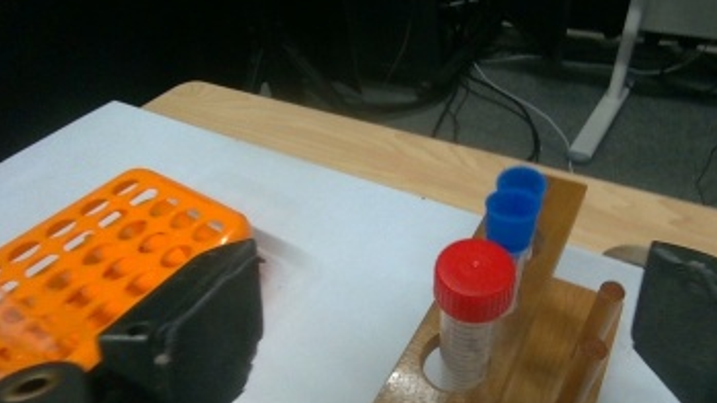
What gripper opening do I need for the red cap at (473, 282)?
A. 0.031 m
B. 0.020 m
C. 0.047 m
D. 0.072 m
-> B
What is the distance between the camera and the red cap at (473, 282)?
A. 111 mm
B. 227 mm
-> A
